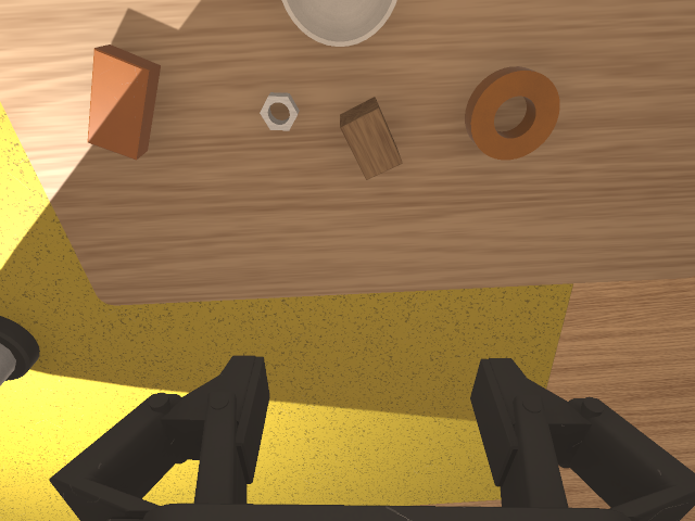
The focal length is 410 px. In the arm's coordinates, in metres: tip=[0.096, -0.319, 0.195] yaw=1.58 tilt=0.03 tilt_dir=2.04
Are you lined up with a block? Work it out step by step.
Block: pixel (369, 138)
Spot straight below the gripper: (352, 145)
Offset right in the picture ≈ 0.012 m
Offset up in the picture ≈ 0.006 m
Picture right, in the arm's axes = (cos(yaw), sin(yaw)) = (cos(1.58), sin(1.58)) = (-0.009, 1.000)
Picture up, in the arm's axes = (-sin(yaw), cos(yaw)) = (-1.000, -0.009)
Move = offset right · picture right + offset up · picture up = 0.012 · (-0.009, 1.000) + 0.006 · (-1.000, -0.009) = (-0.006, 0.012) m
Goal = tip + move = (0.096, -0.319) + (-0.006, 0.012) = (0.090, -0.307) m
Length of the move = √((-0.006)² + 0.012²) = 0.013 m
Lined up (within 0.02 m)? 0.013 < 0.02, so yes
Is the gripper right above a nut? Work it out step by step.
Nut: pixel (272, 119)
Spot straight below the gripper: (352, 145)
Offset right in the picture ≈ -0.064 m
Offset up in the picture ≈ 0.012 m
Picture right, in the arm's axes = (cos(yaw), sin(yaw)) = (cos(1.58), sin(1.58)) = (-0.009, 1.000)
Picture up, in the arm's axes = (-sin(yaw), cos(yaw)) = (-1.000, -0.009)
Move = offset right · picture right + offset up · picture up = -0.064 · (-0.009, 1.000) + 0.012 · (-1.000, -0.009) = (-0.011, -0.064) m
Goal = tip + move = (0.096, -0.319) + (-0.011, -0.064) = (0.085, -0.383) m
Length of the move = √((-0.011)² + (-0.064)²) = 0.065 m
Lined up (within 0.02 m)? 0.065 ≥ 0.02, so no
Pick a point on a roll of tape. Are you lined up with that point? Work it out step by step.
Roll of tape: pixel (531, 123)
Spot straight below the gripper: (352, 145)
Offset right in the picture ≈ 0.141 m
Offset up in the picture ≈ 0.012 m
Picture right, in the arm's axes = (cos(yaw), sin(yaw)) = (cos(1.58), sin(1.58)) = (-0.009, 1.000)
Picture up, in the arm's axes = (-sin(yaw), cos(yaw)) = (-1.000, -0.009)
Move = offset right · picture right + offset up · picture up = 0.141 · (-0.009, 1.000) + 0.012 · (-1.000, -0.009) = (-0.013, 0.141) m
Goal = tip + move = (0.096, -0.319) + (-0.013, 0.141) = (0.083, -0.178) m
Length of the move = √((-0.013)² + 0.141²) = 0.142 m
Lined up (within 0.02 m)? 0.142 ≥ 0.02, so no
